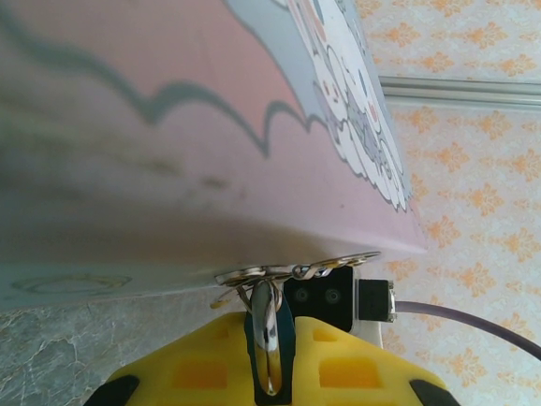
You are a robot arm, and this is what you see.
Q1. What's the depth to the spot at x=78, y=387 in m?
A1. 0.176 m

Q2. camera to the spot at x=293, y=394 distance pls
I need it in m.
A2. 0.061 m

Q3. Report the depth value at the spot at x=493, y=297. I need it in m.
A3. 0.612 m

Q4. From the camera, how far is the spot at x=199, y=54 in m?
A4. 0.046 m

Q5. Depth reading at the spot at x=442, y=274 in m?
A5. 0.641 m

